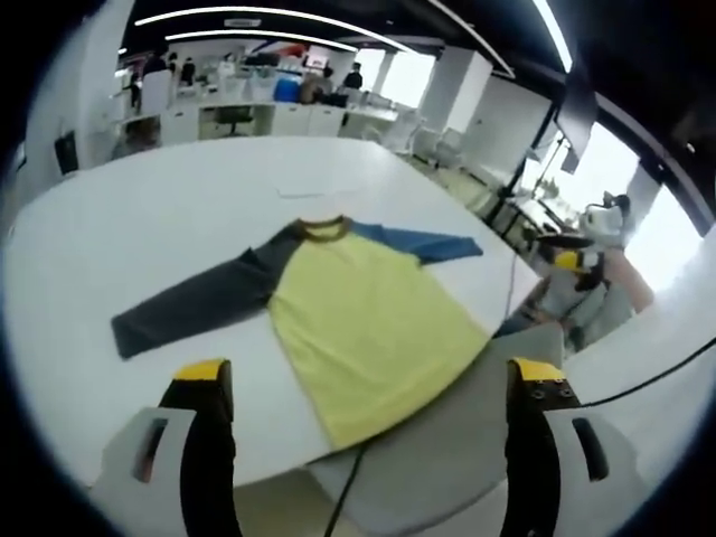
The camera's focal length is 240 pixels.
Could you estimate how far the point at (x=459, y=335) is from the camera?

The camera is separated from the point at (x=459, y=335) by 43.4cm.

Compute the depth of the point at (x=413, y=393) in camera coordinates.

Seen from the camera, the point at (x=413, y=393) lies at a depth of 32.2cm.

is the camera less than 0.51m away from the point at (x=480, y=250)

No.

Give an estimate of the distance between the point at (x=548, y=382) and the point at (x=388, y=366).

The point at (x=548, y=382) and the point at (x=388, y=366) sit about 30.1cm from each other.

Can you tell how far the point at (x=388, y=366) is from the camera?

Relative to the camera, the point at (x=388, y=366) sits at a depth of 34.8cm.

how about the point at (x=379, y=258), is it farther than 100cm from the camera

No.

